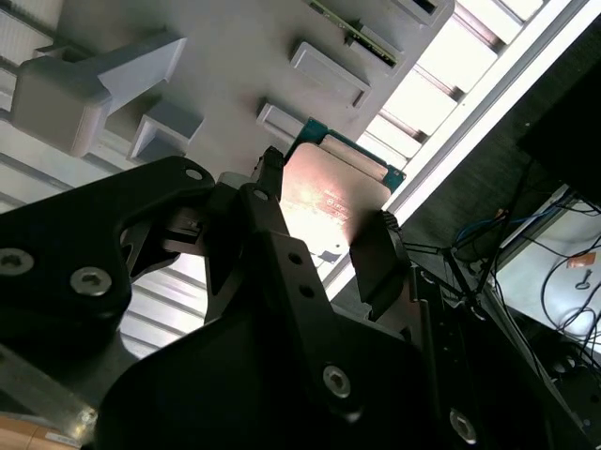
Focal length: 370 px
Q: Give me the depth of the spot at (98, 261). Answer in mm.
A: That's 70 mm.
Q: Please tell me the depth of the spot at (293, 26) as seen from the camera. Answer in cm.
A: That's 24.6 cm.
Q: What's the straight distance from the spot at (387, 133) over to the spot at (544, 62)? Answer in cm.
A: I'd say 11.8 cm.
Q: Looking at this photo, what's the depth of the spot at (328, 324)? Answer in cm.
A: Roughly 7.5 cm.
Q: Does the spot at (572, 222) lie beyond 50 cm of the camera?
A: yes
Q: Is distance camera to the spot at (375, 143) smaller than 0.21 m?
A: no
